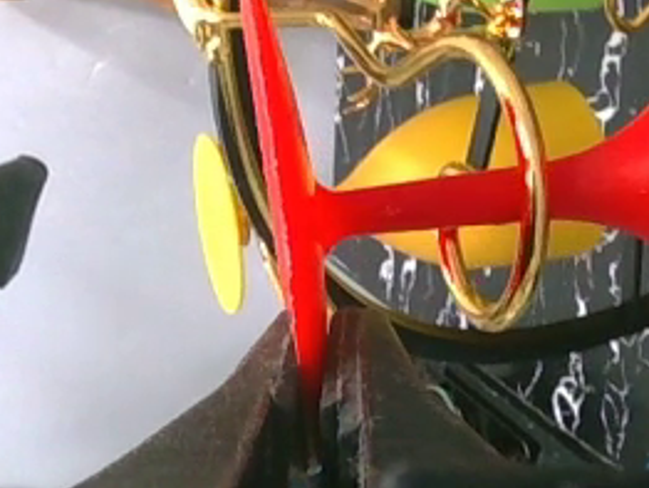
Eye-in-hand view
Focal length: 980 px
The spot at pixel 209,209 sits 41.7 cm from the camera.
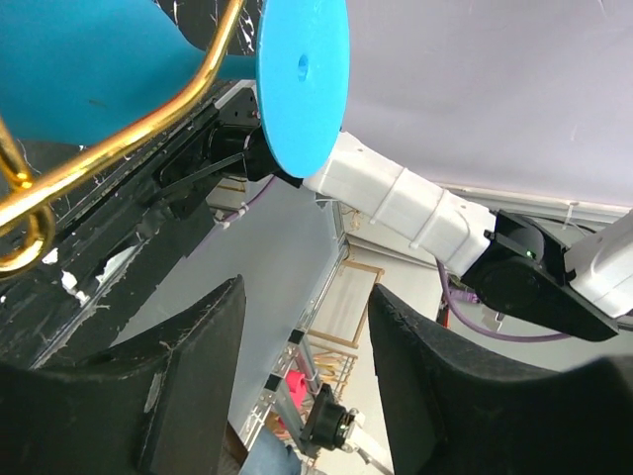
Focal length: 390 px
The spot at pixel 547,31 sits 48.9 cm from the camera.
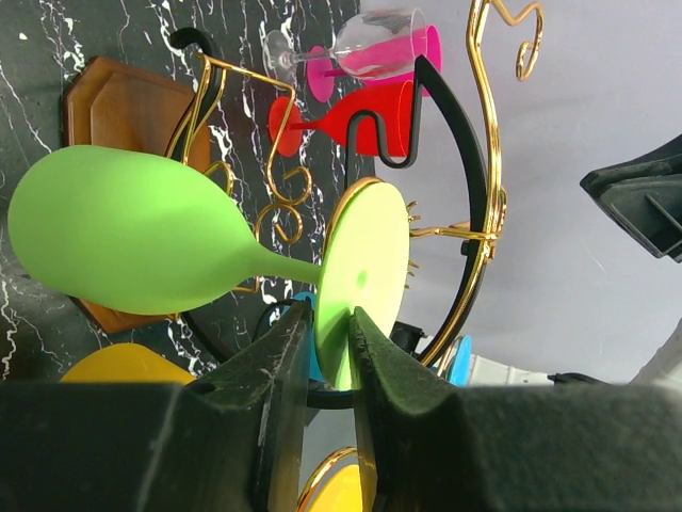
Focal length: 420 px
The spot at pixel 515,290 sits 81.5 cm from the camera.
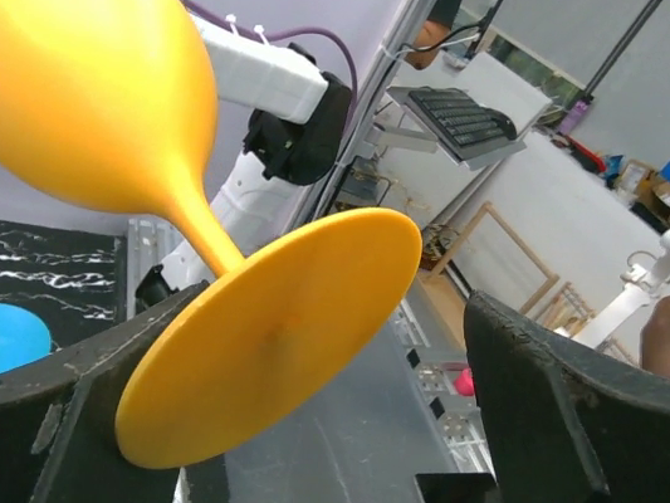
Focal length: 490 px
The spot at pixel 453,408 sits 86.6 cm from the camera.
